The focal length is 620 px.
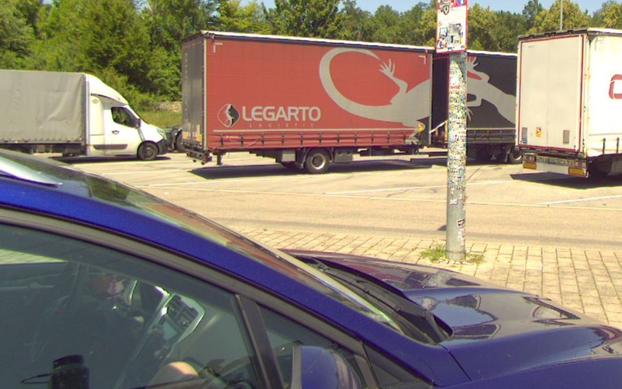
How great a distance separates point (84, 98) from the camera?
2304cm

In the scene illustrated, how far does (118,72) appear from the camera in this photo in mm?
33941

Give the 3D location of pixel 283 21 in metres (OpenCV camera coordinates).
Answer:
(-1.89, -11.82, 43.60)

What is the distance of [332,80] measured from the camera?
62.6 feet

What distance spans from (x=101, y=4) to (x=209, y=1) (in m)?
6.65

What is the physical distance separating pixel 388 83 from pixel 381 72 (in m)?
0.45

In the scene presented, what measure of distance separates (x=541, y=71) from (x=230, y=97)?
873 centimetres

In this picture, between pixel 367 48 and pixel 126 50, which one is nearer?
pixel 367 48

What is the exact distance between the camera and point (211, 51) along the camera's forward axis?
57.2 feet

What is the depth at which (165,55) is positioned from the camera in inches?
1638

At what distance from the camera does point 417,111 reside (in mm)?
20547

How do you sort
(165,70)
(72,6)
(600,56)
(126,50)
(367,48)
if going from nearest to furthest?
(600,56) < (367,48) < (126,50) < (165,70) < (72,6)

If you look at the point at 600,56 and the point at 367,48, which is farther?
the point at 367,48

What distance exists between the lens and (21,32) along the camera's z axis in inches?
1725

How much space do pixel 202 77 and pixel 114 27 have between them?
75.1ft

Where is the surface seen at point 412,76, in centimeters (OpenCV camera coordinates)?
(338, -379, 2023)

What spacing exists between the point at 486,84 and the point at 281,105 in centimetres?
800

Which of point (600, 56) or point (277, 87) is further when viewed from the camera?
point (277, 87)

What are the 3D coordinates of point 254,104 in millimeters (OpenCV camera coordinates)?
(-1624, -2539, 18180)

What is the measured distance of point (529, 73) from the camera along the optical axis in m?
16.6

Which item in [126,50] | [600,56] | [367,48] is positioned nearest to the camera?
[600,56]

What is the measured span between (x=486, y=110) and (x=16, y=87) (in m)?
16.4

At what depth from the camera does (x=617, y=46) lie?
15321mm
